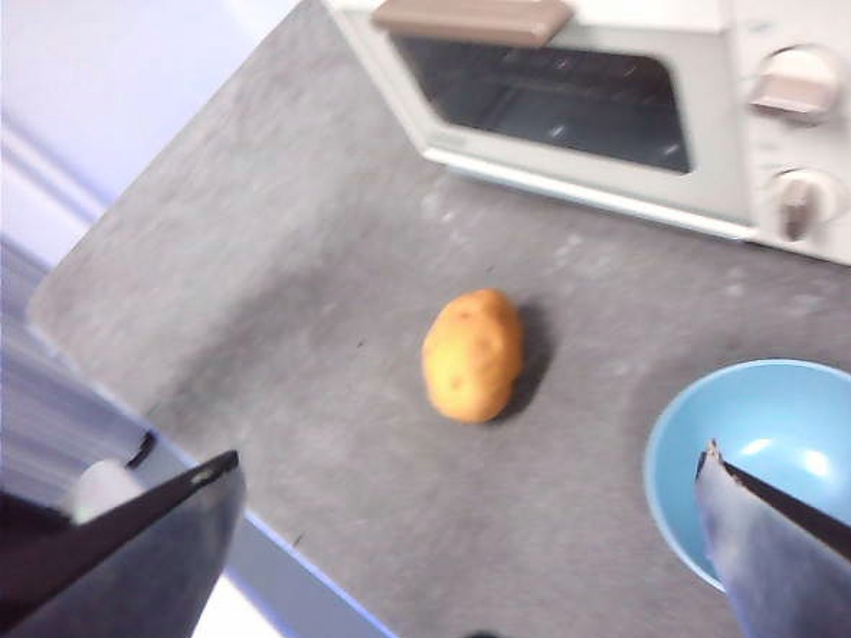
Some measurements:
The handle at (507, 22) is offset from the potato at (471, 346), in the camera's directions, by 1.8 centimetres to the right, 16.4 centimetres up and 7.9 centimetres back.
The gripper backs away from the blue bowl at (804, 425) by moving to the left.
